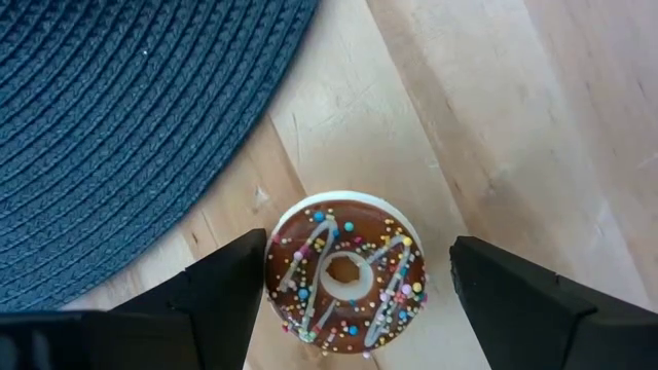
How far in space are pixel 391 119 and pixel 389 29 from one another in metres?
0.03

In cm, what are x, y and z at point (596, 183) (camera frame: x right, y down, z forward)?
(8.6, -0.2, 10.7)

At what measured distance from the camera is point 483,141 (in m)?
0.11

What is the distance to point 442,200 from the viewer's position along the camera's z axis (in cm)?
10.9

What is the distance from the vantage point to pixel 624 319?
0.186ft

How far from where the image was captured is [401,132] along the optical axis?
0.11m

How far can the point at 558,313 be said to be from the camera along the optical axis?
6.3 cm

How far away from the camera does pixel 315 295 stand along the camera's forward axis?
94mm

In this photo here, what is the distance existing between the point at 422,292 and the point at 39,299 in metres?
0.12

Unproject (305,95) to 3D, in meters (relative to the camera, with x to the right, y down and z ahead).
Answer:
(-0.008, -0.030, 0.107)

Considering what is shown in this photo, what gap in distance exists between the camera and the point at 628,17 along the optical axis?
103mm

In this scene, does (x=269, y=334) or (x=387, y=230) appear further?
(x=269, y=334)

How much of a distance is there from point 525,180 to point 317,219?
0.07m

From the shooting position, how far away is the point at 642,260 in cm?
10.9

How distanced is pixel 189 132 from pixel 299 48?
0.145ft

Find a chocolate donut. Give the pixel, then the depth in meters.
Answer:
[346,271], 0.101 meters
